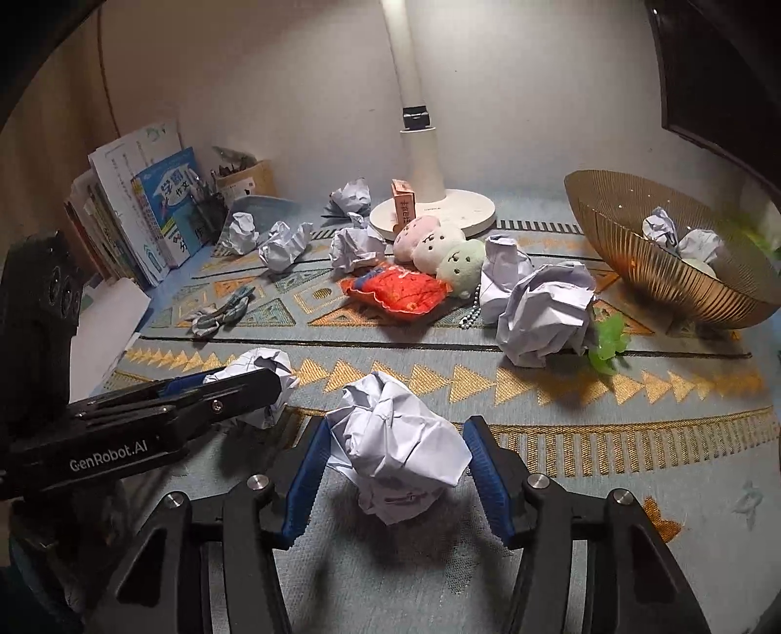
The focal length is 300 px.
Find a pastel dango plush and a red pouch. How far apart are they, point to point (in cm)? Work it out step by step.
Pastel dango plush: pixel (408, 238), depth ≈ 26.5 cm
Red pouch: pixel (405, 293), depth ≈ 20.9 cm
Gap in the image plane ≈ 6.2 cm
Depth gap = 26.5 - 20.9 = 5.6 cm
Straight-line distance = √(gap in the image plane² + depth gap²) = √(6.2² + 5.6²) = 8.4 cm
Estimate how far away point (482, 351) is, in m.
0.193
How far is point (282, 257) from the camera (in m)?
0.296
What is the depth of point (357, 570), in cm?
11.0
